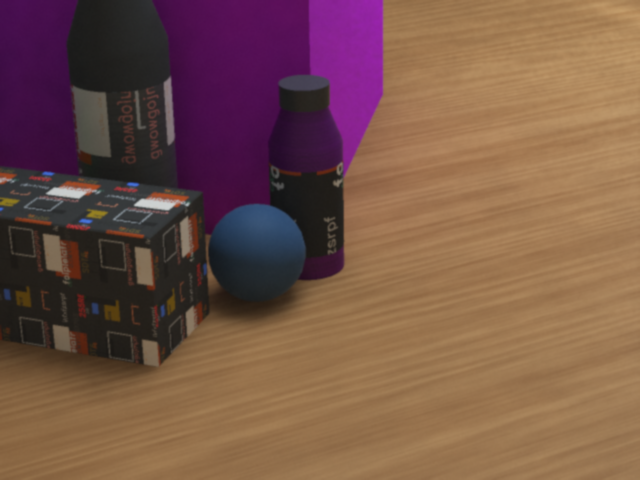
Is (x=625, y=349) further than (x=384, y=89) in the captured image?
No

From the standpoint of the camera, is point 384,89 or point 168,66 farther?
point 384,89

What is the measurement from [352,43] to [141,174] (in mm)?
229

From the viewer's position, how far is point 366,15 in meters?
1.067

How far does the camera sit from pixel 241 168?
899 millimetres

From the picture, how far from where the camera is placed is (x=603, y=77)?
47.56 inches

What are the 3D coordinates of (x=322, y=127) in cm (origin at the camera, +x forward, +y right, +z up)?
(82.7, 0.1, 6.5)

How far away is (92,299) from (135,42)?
158 mm

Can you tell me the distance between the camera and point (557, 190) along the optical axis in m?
0.981

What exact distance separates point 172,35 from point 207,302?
0.173 m

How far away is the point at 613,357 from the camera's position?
765 millimetres

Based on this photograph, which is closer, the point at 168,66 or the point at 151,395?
the point at 151,395

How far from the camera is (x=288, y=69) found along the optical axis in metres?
0.866

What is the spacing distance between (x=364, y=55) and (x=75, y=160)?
25.8 cm

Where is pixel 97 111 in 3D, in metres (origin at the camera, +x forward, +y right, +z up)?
(0.834, -0.130, 0.075)

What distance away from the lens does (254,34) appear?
86.1 cm

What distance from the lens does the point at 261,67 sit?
2.852 ft
